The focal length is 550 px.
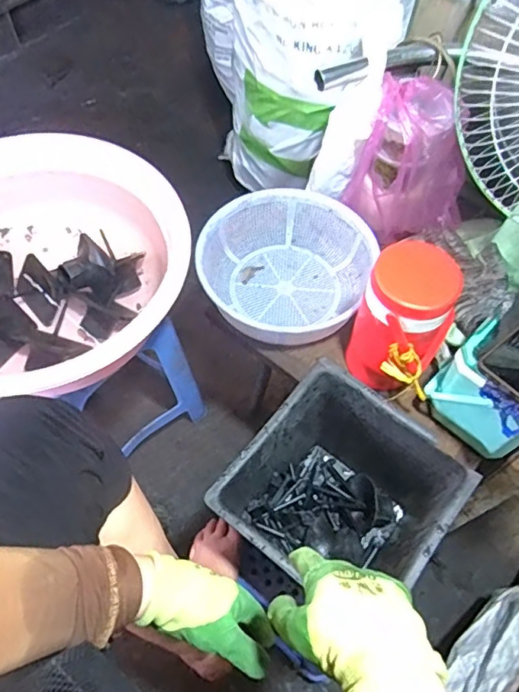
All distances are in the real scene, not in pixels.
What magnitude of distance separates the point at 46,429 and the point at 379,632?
13.42 inches

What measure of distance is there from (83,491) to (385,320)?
0.386m

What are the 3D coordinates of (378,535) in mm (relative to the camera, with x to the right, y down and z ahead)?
(179, 285, 832)

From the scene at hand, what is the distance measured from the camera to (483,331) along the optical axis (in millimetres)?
666

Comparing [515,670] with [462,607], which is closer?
[515,670]

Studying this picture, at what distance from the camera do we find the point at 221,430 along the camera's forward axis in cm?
122.7

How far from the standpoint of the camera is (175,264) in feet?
2.443

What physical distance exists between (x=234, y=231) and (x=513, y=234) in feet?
1.403

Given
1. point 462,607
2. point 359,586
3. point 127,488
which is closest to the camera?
point 359,586

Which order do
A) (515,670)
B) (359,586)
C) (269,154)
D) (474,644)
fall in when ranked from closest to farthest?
(359,586) → (515,670) → (474,644) → (269,154)

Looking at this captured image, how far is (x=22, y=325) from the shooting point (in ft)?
2.520

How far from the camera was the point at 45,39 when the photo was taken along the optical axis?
181.5cm

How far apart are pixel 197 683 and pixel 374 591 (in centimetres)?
79.2

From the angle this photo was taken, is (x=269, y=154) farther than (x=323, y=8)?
Yes

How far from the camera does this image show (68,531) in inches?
19.29

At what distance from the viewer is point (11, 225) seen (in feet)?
2.817

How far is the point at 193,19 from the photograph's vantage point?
201.5 centimetres

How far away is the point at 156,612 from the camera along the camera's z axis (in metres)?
0.452

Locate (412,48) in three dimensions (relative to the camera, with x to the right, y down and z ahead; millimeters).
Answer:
(237, -460, 855)

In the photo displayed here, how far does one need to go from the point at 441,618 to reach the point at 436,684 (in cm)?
88.0

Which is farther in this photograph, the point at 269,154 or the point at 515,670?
the point at 269,154

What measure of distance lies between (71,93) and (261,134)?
0.899 meters

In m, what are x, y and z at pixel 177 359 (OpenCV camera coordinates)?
(-0.150, 0.024, 1.008)
